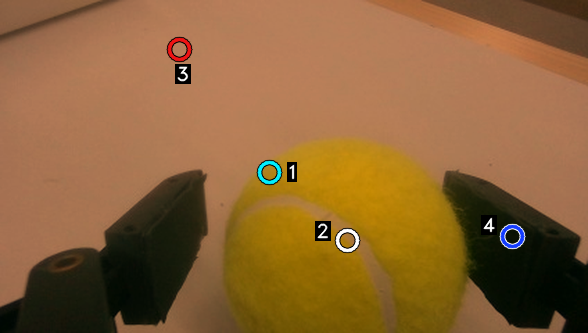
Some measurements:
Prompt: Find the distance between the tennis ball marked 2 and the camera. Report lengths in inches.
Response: around 2.4 in

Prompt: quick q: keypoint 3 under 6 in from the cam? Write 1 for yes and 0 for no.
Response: 0

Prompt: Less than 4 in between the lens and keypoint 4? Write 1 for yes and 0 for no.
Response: 1

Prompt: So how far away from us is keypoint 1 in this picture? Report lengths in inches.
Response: around 2.9 in

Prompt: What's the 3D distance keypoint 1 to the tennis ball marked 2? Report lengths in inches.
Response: around 1.0 in

